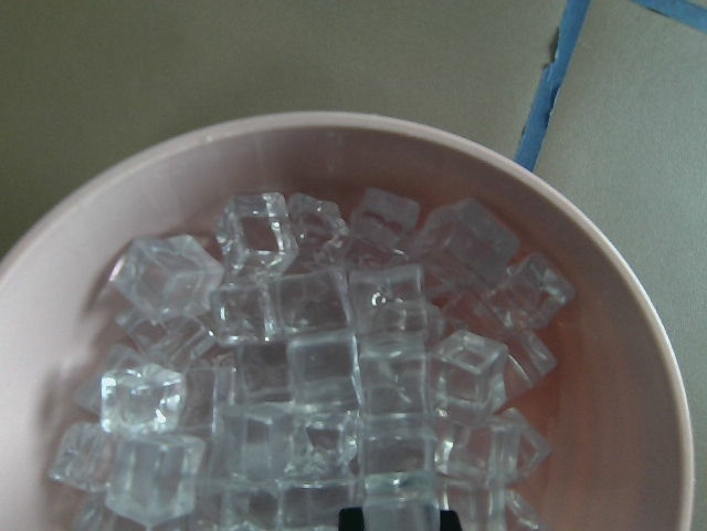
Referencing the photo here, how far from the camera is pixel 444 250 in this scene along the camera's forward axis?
165 mm

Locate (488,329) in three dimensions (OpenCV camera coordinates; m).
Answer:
(0.045, 0.022, 0.173)

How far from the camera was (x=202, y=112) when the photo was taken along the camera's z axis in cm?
21.9

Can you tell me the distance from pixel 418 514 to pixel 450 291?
68 millimetres

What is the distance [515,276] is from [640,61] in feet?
0.480

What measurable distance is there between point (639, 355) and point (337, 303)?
0.091 m

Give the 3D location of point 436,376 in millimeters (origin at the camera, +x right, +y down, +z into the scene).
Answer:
(28, 38, 172)

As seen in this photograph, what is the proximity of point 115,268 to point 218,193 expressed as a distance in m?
0.041

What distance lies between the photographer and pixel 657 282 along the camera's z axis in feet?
0.803

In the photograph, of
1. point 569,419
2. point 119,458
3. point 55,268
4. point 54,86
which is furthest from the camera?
point 54,86

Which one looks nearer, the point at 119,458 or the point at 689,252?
the point at 119,458

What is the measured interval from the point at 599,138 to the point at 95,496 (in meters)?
0.250

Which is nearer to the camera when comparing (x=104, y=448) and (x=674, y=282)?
(x=104, y=448)

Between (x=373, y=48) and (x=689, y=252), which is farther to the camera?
(x=689, y=252)

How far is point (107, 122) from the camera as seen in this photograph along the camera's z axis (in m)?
0.215

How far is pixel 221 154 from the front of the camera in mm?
131

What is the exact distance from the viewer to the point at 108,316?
0.175 meters

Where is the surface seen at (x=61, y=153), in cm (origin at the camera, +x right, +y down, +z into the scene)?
(-12.3, -4.6, 21.4)

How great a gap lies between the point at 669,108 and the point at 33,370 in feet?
0.916

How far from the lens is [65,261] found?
13.8cm

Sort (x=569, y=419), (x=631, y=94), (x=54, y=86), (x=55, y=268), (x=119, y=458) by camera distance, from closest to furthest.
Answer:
(x=55, y=268) → (x=119, y=458) → (x=569, y=419) → (x=54, y=86) → (x=631, y=94)

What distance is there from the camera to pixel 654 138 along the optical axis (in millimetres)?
239

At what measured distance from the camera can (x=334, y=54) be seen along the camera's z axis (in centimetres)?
22.2
